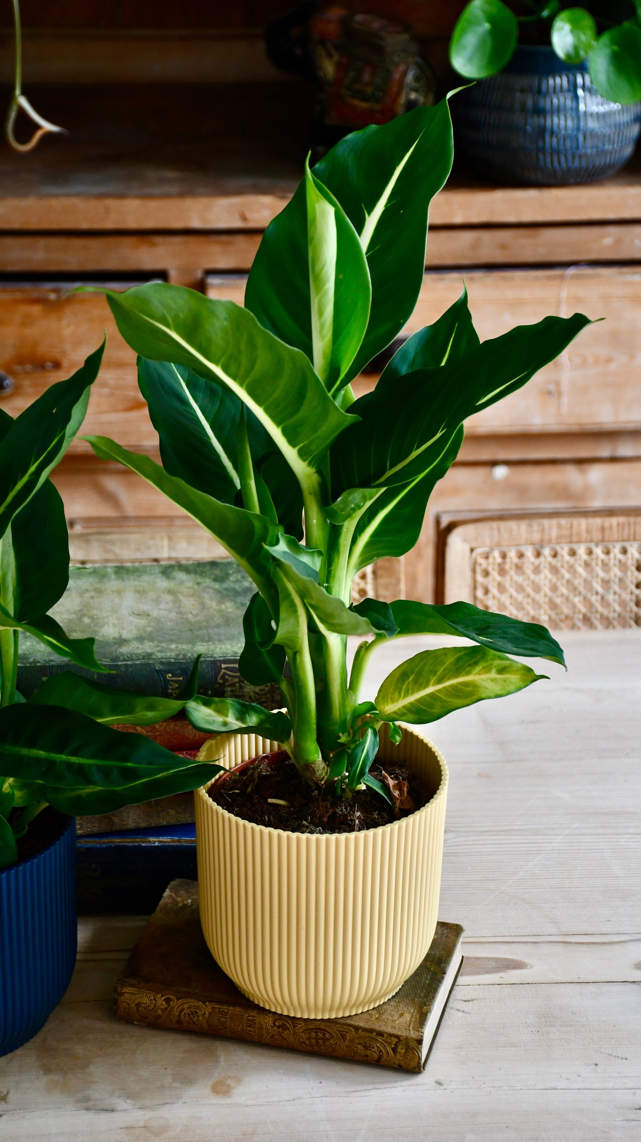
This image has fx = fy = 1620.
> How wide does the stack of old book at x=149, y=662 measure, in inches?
9.2 inches.
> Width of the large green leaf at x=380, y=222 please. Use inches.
3.1 inches.
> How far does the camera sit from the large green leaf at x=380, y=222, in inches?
34.0 inches.
